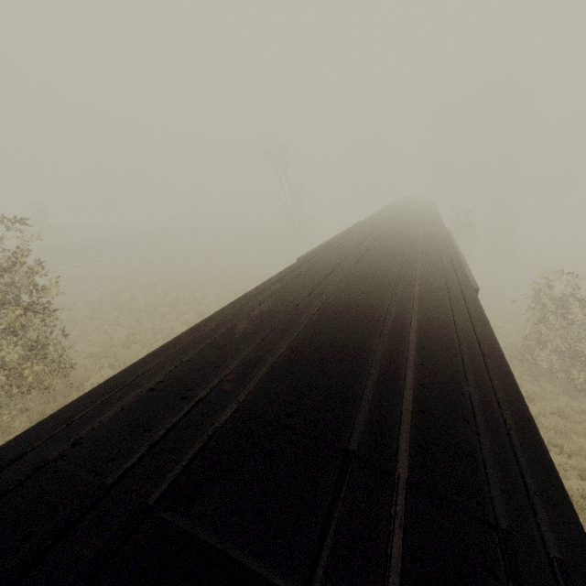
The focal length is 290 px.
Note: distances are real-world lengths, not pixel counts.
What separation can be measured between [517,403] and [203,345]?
9.69ft

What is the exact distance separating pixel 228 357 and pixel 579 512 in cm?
999

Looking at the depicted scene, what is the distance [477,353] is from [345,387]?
1.85m

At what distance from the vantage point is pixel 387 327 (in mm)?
3268

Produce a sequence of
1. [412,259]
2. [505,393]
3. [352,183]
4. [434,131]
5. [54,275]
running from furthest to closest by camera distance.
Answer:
[352,183] → [434,131] → [54,275] → [412,259] → [505,393]

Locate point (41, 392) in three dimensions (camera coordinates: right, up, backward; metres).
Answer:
(-7.35, -2.91, -8.57)

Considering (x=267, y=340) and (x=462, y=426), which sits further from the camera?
(x=267, y=340)

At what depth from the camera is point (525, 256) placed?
31.1 metres

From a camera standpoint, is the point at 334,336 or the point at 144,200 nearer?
the point at 334,336

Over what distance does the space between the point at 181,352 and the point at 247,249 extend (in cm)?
2464

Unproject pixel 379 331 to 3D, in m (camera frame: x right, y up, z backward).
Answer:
(0.95, -0.43, -3.21)

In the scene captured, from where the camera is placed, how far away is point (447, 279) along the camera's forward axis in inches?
214

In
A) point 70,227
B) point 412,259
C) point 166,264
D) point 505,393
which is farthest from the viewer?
point 70,227

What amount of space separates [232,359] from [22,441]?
59.1 inches

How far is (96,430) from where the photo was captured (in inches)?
77.8

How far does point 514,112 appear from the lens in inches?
1363

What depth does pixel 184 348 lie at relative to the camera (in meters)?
3.01

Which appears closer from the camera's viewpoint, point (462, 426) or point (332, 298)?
point (462, 426)

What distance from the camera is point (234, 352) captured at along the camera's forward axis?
281 cm

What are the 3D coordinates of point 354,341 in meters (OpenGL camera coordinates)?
(0.62, -0.50, -2.96)
